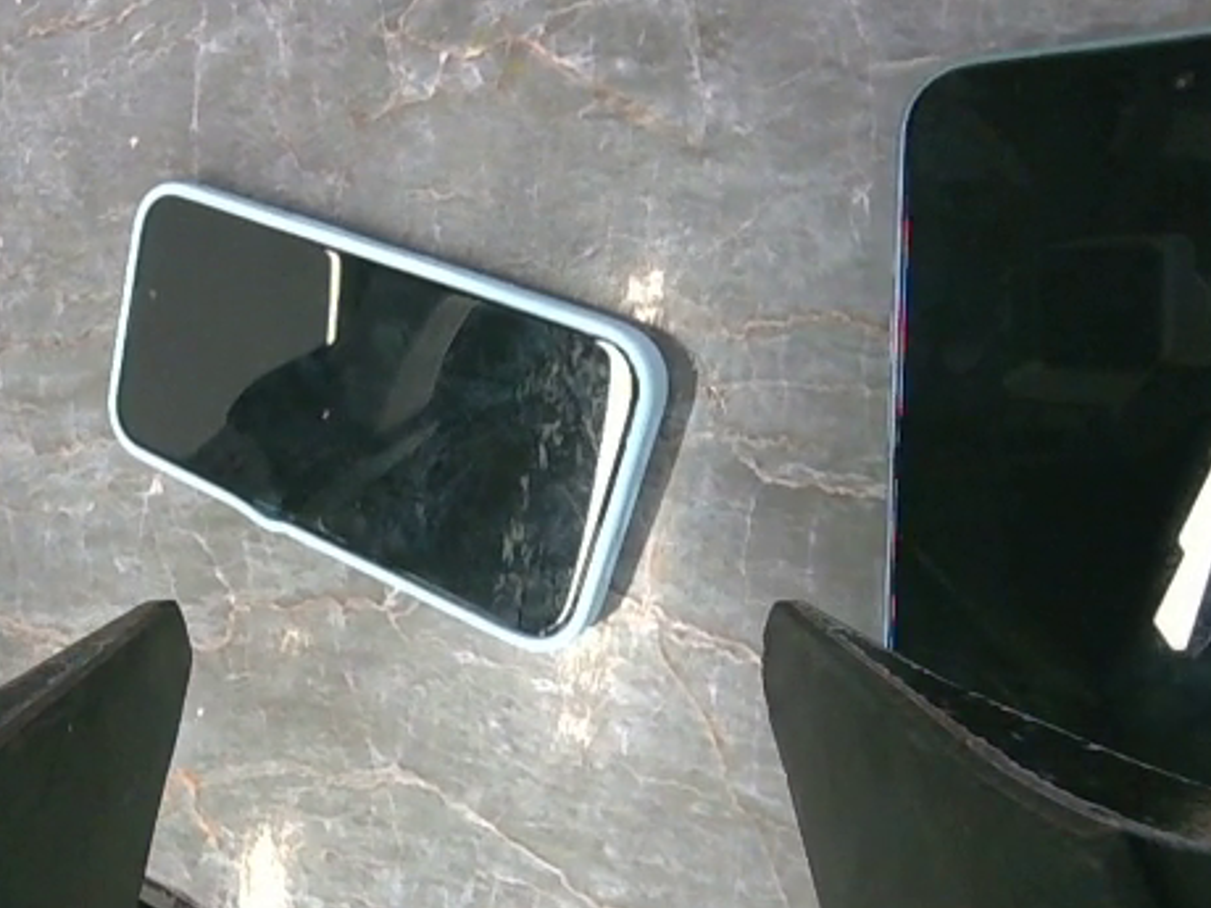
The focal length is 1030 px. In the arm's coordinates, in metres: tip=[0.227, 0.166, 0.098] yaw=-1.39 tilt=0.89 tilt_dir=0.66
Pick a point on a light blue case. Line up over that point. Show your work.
Light blue case: pixel (630, 340)
Where the gripper would land: (671, 539)
Gap right in the picture ≈ -0.004 m
Gap up in the picture ≈ 0.042 m
Picture right, in the arm's axes = (cos(yaw), sin(yaw)) = (cos(-1.39), sin(-1.39)) = (0.180, -0.984)
Picture up, in the arm's axes = (-sin(yaw), cos(yaw)) = (0.984, 0.180)
Move = gap right × picture right + gap up × picture up = -0.004 × (0.180, -0.984) + 0.042 × (0.984, 0.180) = (0.041, 0.011) m
Target = tip + move = (0.227, 0.166) + (0.041, 0.011) = (0.268, 0.177) m
Length of the move = √(0.041² + 0.011²) = 0.042 m
Lined up before moving (within 0.02 m)? 0.042 ≥ 0.02, so no
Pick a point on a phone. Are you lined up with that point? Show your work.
Phone: pixel (414, 414)
Where the gripper would land: (671, 539)
Gap right in the picture ≈ -0.057 m
Gap up in the picture ≈ 0.027 m
Picture right, in the arm's axes = (cos(yaw), sin(yaw)) = (cos(-1.39), sin(-1.39)) = (0.180, -0.984)
Picture up, in the arm's axes = (-sin(yaw), cos(yaw)) = (0.984, 0.180)
Move = gap right × picture right + gap up × picture up = -0.057 × (0.180, -0.984) + 0.027 × (0.984, 0.180) = (0.016, 0.061) m
Target = tip + move = (0.227, 0.166) + (0.016, 0.061) = (0.243, 0.227) m
Length of the move = √(0.016² + 0.061²) = 0.063 m
Lined up (within 0.02 m)? 0.063 ≥ 0.02, so no
